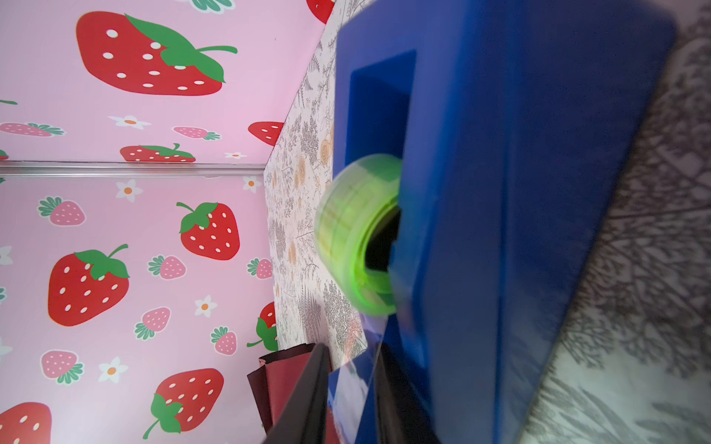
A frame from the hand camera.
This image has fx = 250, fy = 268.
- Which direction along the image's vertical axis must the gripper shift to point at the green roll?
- up
